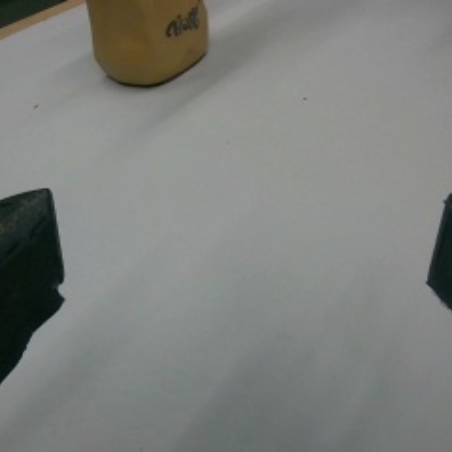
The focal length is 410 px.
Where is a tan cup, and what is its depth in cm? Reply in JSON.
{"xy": [147, 32], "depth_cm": 25.4}
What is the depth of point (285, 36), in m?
0.317
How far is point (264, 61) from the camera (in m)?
0.292
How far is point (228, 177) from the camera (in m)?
0.206
